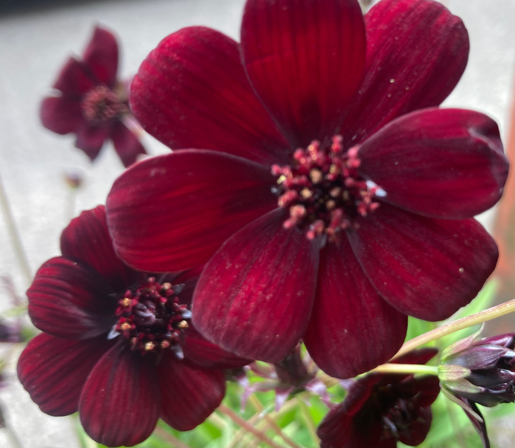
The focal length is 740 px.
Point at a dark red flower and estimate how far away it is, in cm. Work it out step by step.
Location: (93, 102)
Edge pixels: (96, 26), (96, 157)
Apparent size = 157 − 26 = 131 px
Physical size ≈ 3.4 cm
Distance = focal length × physical size ÷ apparent size = 740 × 3.4 ÷ 131 = 19.2 cm
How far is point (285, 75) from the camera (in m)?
0.110
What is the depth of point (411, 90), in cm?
10.9
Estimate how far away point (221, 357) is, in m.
0.115
